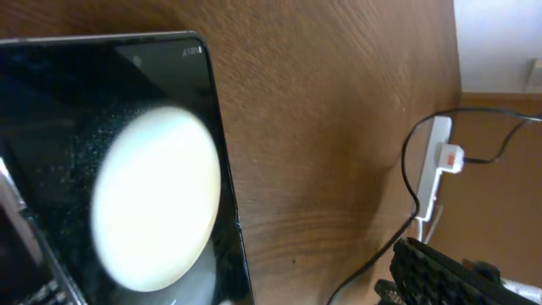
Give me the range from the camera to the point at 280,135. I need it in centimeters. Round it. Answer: 15
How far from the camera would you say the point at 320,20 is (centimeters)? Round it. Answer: 16
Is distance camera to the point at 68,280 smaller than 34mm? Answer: no
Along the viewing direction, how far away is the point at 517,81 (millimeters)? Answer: 726
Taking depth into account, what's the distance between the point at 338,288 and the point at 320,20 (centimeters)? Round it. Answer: 24
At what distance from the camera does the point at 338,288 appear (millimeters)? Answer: 265
